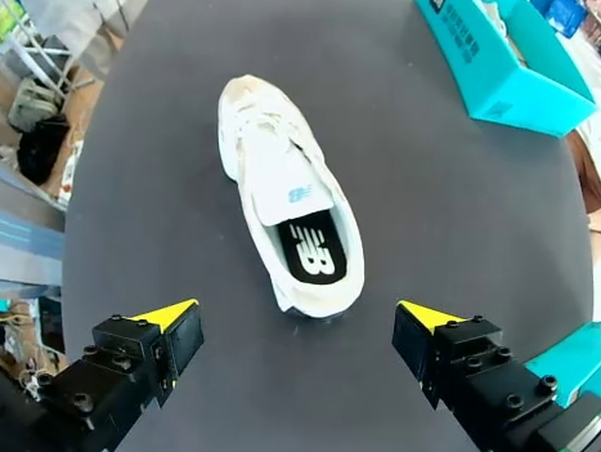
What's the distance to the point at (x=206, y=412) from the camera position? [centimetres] Around 26.1 cm.
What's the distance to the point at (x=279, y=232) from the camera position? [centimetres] Around 27.1 cm.
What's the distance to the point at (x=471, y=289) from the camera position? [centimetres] Around 30.3 cm.
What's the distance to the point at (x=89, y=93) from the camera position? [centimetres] Around 121.1 cm.
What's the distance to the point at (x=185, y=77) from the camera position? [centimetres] Around 35.4 cm.
